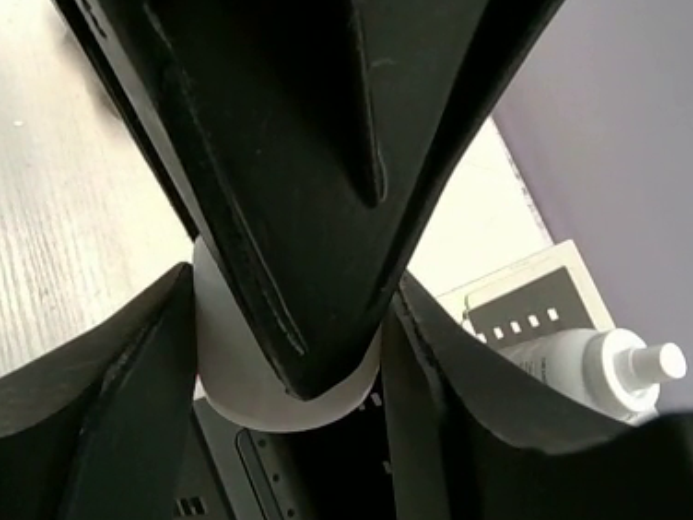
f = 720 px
**distance from camera to the point at (x=389, y=80)?**
9.2 cm.

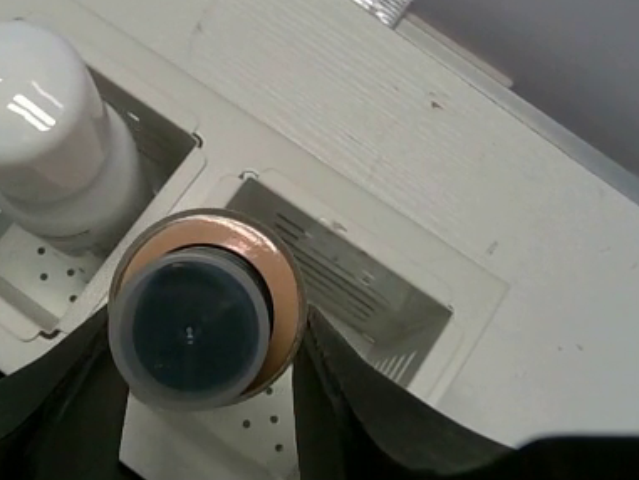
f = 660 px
**distance from camera to the point at (x=143, y=156)?**
20.8 cm.

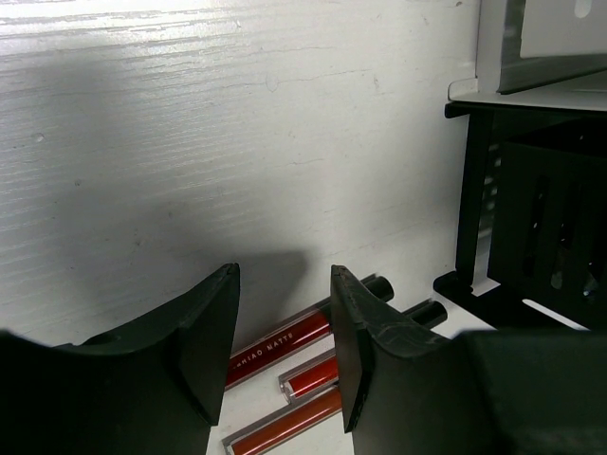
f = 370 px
**distance from camera to the point at (x=191, y=209)?**
13.5 cm.

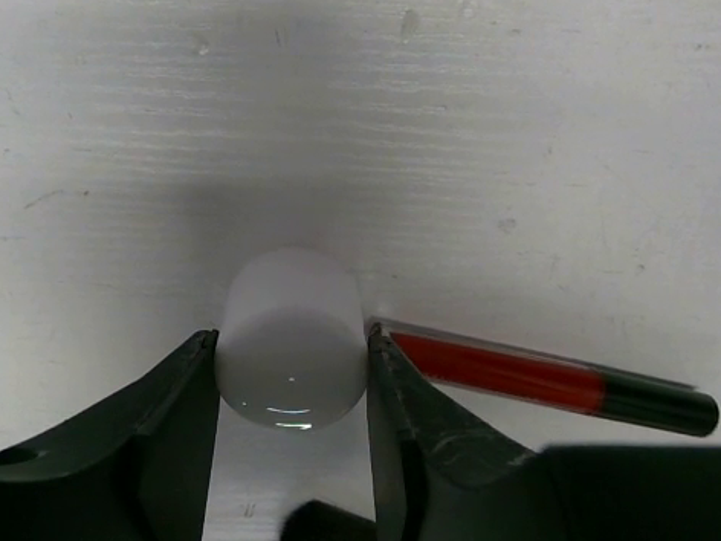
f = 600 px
**distance from camera to the point at (x=185, y=138)?**
13.6 cm.

